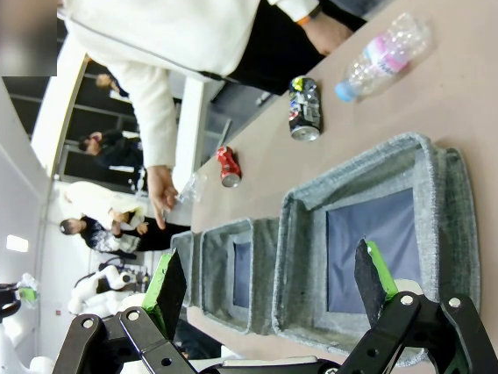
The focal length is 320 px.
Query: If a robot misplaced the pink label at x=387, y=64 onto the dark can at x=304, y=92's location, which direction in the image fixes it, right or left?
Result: right
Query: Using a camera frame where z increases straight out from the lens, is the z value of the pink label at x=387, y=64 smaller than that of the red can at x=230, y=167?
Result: yes
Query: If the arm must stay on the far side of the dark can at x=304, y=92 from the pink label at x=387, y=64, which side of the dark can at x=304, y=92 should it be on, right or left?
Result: left
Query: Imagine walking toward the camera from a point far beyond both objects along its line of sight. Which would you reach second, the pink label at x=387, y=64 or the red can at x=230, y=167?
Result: the pink label
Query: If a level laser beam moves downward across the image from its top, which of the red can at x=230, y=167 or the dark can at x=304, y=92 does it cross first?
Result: the dark can
